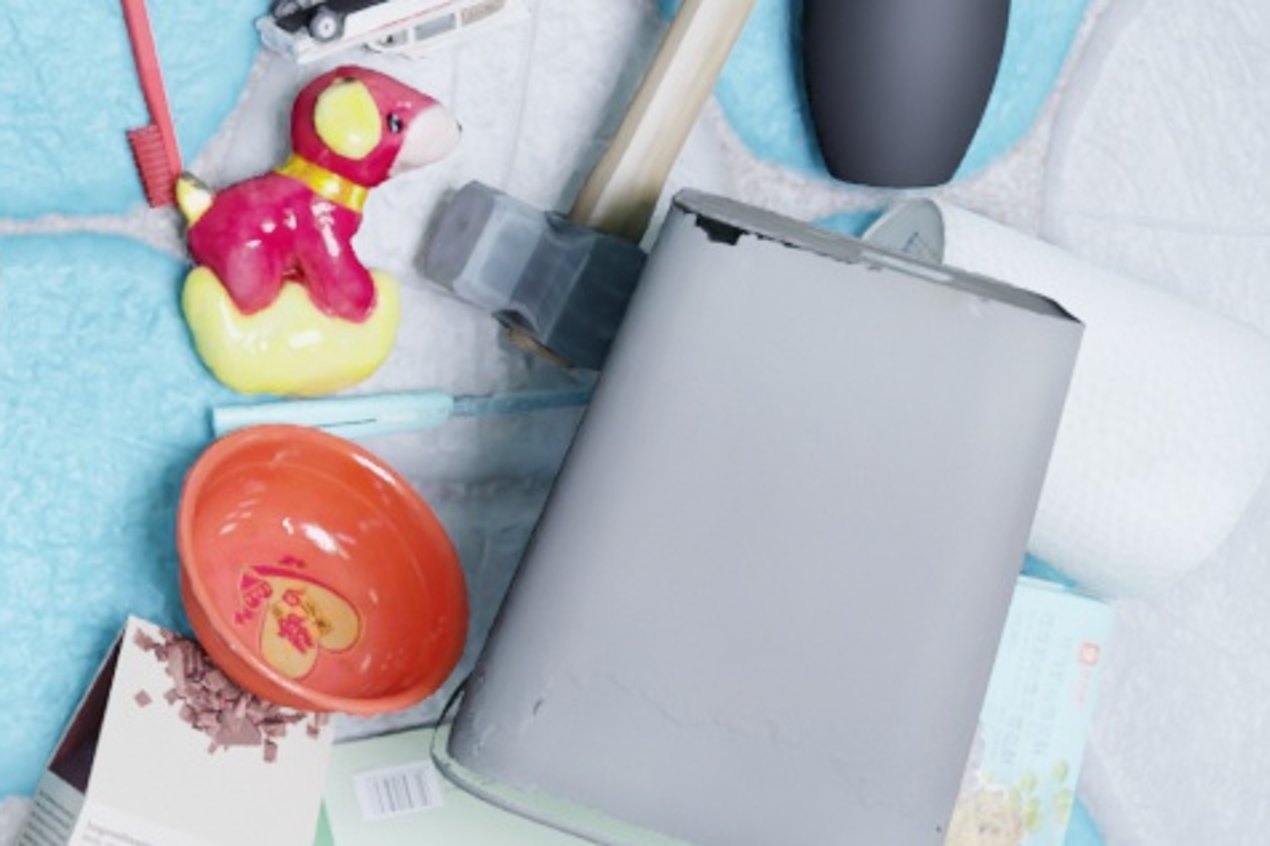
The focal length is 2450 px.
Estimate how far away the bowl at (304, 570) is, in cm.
96.5
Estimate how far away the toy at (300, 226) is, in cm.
96.7
